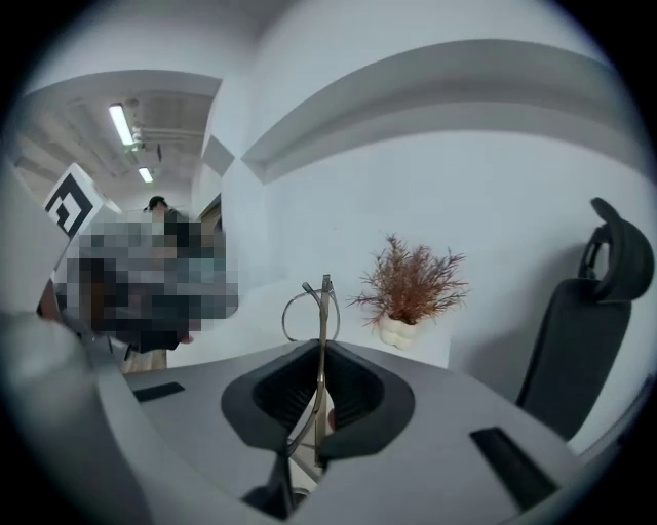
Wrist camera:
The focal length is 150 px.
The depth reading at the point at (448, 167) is 0.294 metres.
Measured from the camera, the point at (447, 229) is 0.331 metres away.
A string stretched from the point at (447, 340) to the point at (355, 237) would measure 0.423 metres.
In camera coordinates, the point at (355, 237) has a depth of 0.520 metres.
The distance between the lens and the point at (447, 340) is 0.339 metres.
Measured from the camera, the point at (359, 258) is 0.524 metres away.
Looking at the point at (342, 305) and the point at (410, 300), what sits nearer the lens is the point at (410, 300).
